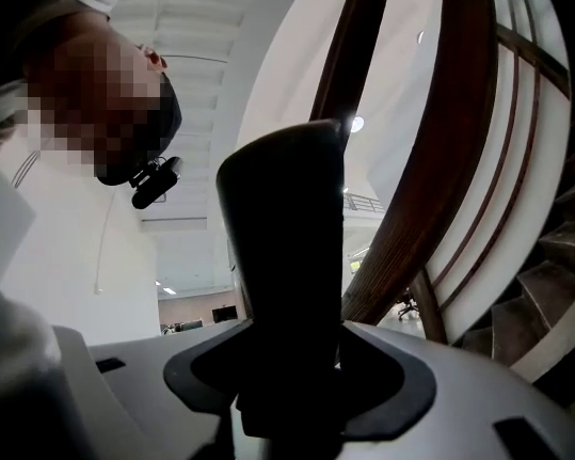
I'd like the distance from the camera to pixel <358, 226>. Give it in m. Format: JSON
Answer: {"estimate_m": 4.048}
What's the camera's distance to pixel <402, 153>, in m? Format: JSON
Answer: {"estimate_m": 1.284}
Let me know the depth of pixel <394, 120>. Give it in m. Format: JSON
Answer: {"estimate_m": 1.342}
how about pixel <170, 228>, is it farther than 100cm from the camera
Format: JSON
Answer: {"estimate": true}
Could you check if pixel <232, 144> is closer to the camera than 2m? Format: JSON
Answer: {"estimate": true}
